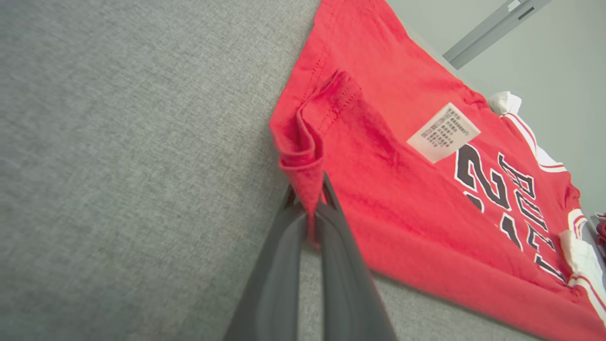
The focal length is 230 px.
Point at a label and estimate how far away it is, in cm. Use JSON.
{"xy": [443, 133], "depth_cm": 13.4}
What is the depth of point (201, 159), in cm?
9.6
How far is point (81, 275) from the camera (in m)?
0.069
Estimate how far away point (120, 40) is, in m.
0.099
